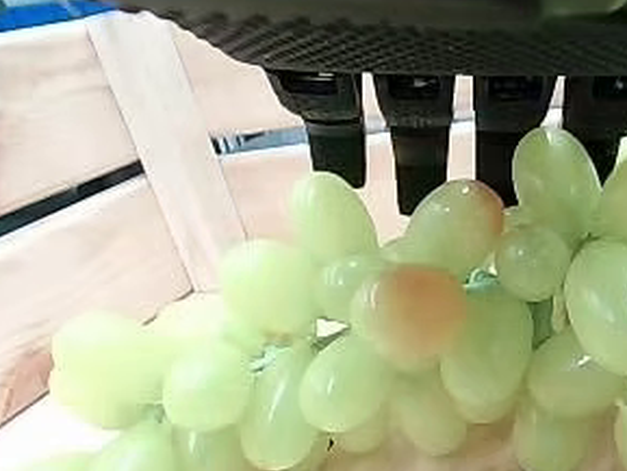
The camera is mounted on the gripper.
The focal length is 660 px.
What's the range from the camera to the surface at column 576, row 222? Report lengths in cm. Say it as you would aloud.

twelve centimetres

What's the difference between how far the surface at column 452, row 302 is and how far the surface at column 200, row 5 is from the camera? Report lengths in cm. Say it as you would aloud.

six centimetres

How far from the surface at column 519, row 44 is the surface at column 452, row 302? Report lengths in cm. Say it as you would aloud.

seven centimetres

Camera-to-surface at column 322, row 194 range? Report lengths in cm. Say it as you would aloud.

sixteen centimetres

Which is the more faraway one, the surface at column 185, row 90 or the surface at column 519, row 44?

the surface at column 185, row 90

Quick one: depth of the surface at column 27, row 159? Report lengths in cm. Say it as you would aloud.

thirty centimetres

